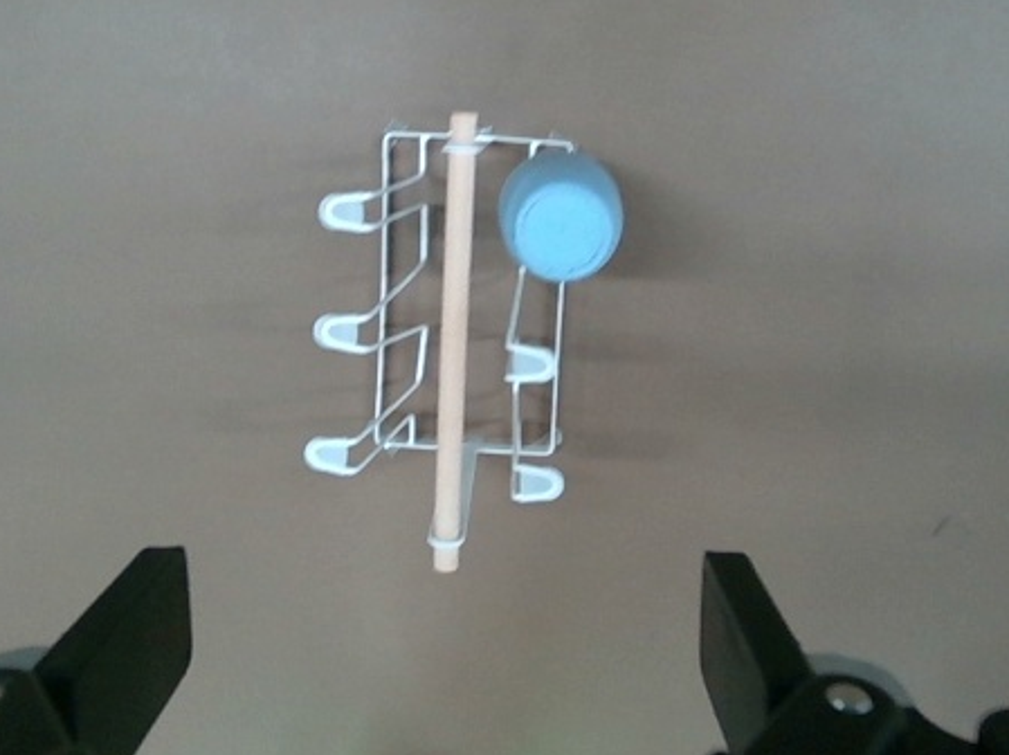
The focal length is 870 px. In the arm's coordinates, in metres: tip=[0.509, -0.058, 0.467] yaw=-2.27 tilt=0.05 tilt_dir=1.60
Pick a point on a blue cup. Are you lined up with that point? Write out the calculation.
Blue cup: at (560, 207)
Spot straight below the gripper: (511, 281)
Offset right in the image: about 0.031 m
Offset up in the image: about 0.060 m
Image right, in the arm's axes = (cos(yaw), sin(yaw)) = (cos(-2.27), sin(-2.27)) = (-0.644, -0.765)
Image up, in the arm's axes = (-sin(yaw), cos(yaw)) = (0.765, -0.644)
Move = offset right * image right + offset up * image up = 0.031 * (-0.644, -0.765) + 0.060 * (0.765, -0.644) = (0.026, -0.062) m
New position = tip + move = (0.509, -0.058) + (0.026, -0.062) = (0.535, -0.120) m
Length of the move = sqrt(0.026^2 + (-0.062)^2) = 0.067 m
Lined up (within 0.02 m)? 0.067 >= 0.02, so no
